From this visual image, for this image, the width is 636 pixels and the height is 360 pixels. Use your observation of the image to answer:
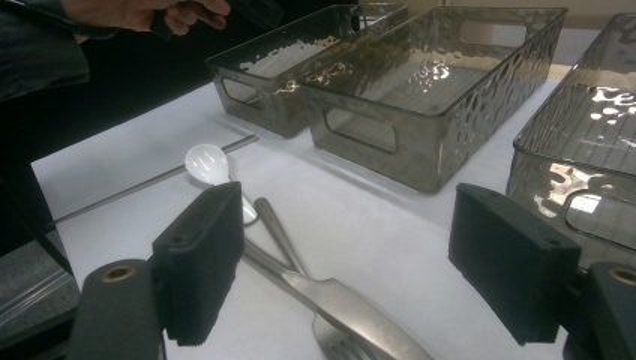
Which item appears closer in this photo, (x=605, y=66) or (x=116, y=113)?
(x=605, y=66)

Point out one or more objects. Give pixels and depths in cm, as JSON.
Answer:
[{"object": "fork", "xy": [330, 336], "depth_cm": 19.7}]

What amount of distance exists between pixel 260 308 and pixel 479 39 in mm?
420

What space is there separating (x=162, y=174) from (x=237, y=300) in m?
0.211

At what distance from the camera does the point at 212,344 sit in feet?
0.686

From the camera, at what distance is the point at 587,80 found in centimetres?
30.8

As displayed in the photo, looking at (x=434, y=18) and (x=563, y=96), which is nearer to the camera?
(x=563, y=96)

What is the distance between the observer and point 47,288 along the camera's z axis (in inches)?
50.21

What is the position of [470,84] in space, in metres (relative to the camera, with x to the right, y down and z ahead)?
(0.192, -0.120, 0.408)

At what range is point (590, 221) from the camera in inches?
8.73

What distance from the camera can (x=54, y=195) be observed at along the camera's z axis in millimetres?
385

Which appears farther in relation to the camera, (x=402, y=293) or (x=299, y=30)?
(x=299, y=30)

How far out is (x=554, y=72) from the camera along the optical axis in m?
0.395

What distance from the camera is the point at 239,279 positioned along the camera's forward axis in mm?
244

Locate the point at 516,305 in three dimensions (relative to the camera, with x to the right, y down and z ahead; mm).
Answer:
(45, 28, 73)

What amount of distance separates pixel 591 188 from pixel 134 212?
1.211 feet

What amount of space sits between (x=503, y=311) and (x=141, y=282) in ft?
0.262

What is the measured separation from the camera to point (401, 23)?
0.449m
